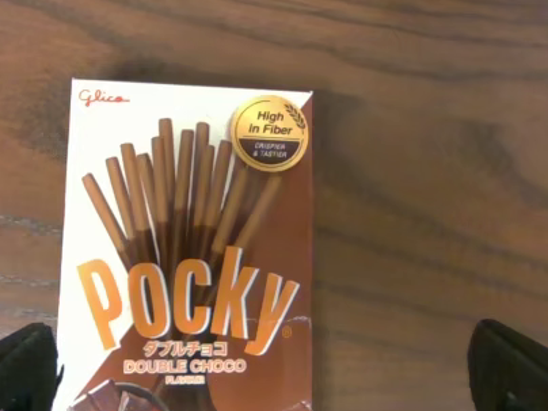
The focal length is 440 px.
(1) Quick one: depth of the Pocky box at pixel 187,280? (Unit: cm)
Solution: 13.1
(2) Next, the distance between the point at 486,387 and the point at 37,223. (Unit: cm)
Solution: 13.7
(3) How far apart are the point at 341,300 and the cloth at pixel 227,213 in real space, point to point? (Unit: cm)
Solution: No cloth in view.
